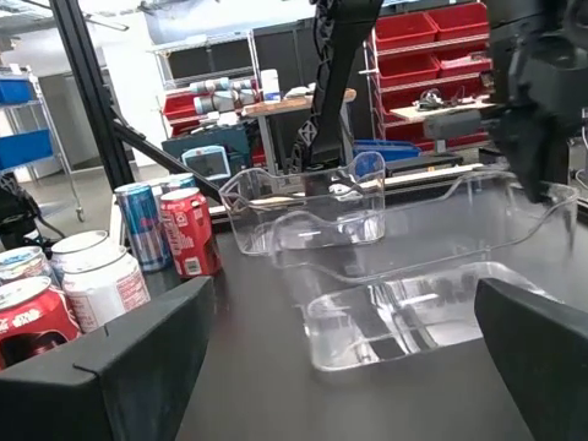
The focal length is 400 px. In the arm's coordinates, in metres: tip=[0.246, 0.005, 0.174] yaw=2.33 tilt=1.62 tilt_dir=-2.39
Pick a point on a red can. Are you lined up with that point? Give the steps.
Red can: at (26, 324)
Going straight down, the gripper lands: below the image
Gap right in the image ≈ -0.240 m
Gap up in the image ≈ 0.159 m
Image right, in the arm's axes = (cos(yaw), sin(yaw)) = (cos(2.33), sin(2.33)) = (-0.688, 0.725)
Image up, in the arm's axes = (-sin(yaw), cos(yaw)) = (-0.725, -0.688)
Move = gap right × image right + gap up × image up = -0.240 × (-0.688, 0.725) + 0.159 × (-0.725, -0.688) = (0.050, -0.283) m
Goal = tip + move = (0.246, 0.005) + (0.050, -0.283) = (0.296, -0.278) m
Length of the move = √(0.050² + (-0.283)²) = 0.287 m
Lined up (within 0.02 m)? 0.287 ≥ 0.02, so no
